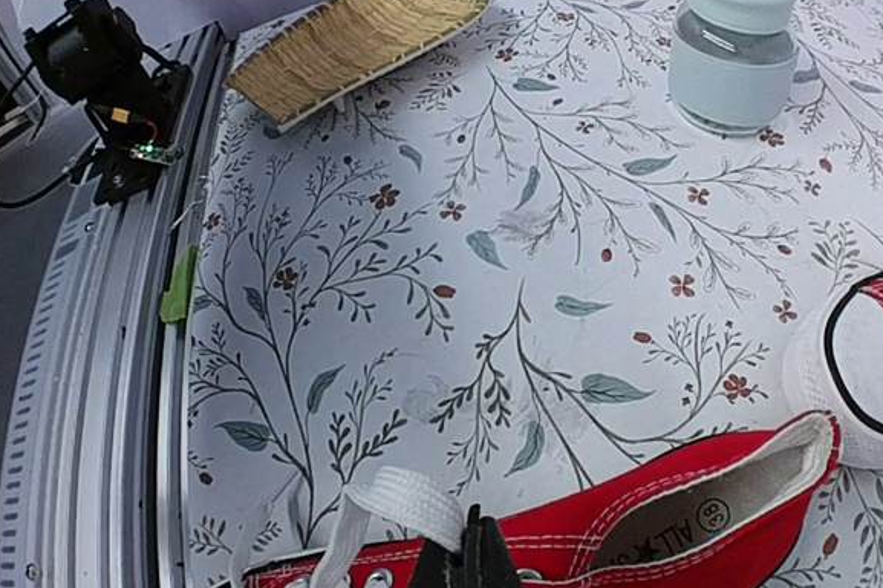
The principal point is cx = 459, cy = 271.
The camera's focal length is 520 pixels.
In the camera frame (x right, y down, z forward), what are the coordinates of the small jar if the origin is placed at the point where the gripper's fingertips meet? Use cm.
15.1, -17.7, 14.9
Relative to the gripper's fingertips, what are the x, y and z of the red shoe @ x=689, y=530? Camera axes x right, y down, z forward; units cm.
8.1, 4.1, 6.5
